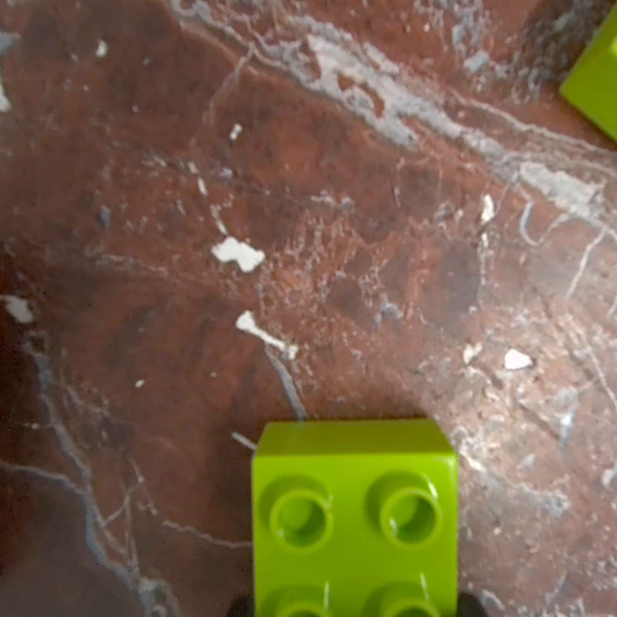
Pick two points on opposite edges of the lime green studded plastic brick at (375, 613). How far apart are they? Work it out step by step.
True size ≈ 3.0 cm
Edge pixels: (256, 613), (455, 613)
Size in the image = 455 - 256 = 199 px
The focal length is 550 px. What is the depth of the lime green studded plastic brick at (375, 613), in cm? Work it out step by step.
Distance = focal length · true size / size in the image = 550 · 3.0 / 199 = 8.3 cm
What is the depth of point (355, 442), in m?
0.089
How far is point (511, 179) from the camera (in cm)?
10.2
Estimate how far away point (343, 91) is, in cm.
9.9
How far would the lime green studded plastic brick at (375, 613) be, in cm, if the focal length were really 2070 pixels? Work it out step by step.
Distance = focal length · true size / size in the image = 2070 · 3.0 / 199 = 31.2 cm
